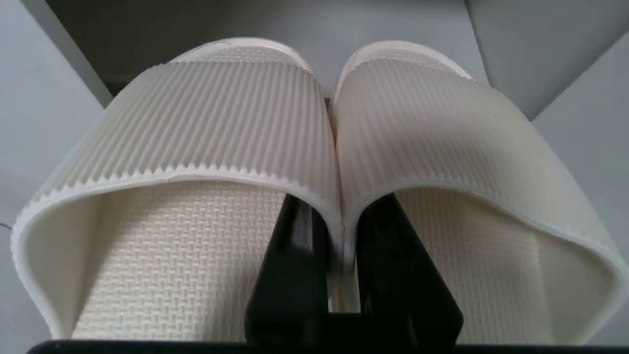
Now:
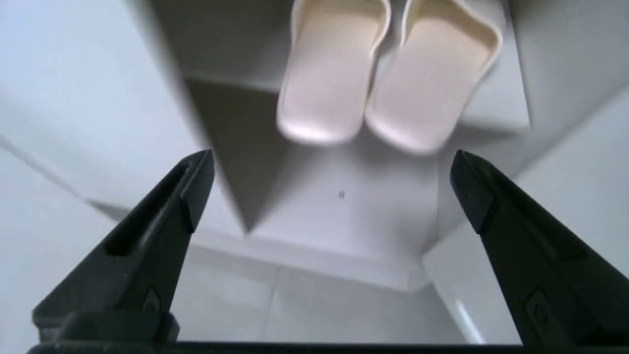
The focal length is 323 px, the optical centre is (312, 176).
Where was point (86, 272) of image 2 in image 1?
on the gripper
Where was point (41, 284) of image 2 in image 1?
out of view
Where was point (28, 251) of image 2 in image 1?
out of view
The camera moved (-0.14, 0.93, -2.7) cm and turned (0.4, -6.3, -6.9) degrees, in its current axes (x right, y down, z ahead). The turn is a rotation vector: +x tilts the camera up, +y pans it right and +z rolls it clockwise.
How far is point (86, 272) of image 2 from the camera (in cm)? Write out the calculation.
Match in image 1: it moves with the camera, so can't triangulate
Depth ≈ 7.7 cm
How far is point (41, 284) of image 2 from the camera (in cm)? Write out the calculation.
Match in image 1: out of view, so can't triangulate
Depth ≈ 51.0 cm
